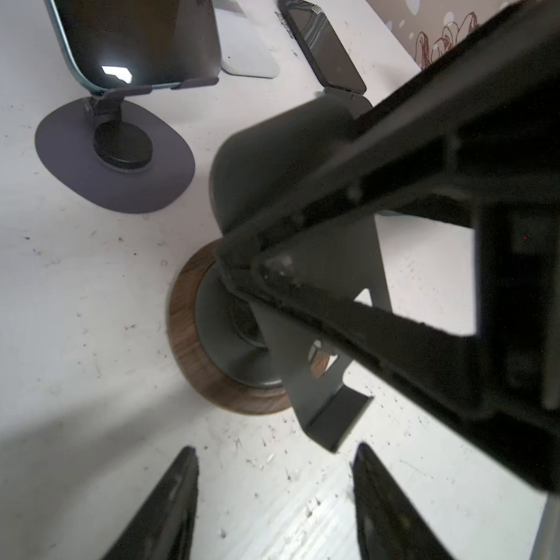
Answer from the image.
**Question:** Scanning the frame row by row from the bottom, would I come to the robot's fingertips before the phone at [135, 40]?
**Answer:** yes

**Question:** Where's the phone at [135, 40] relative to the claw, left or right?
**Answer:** left

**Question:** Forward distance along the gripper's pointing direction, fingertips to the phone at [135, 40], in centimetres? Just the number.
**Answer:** 10

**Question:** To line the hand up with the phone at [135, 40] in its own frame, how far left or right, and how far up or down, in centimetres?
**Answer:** left 6; up 11

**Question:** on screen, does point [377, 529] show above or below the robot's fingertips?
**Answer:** below

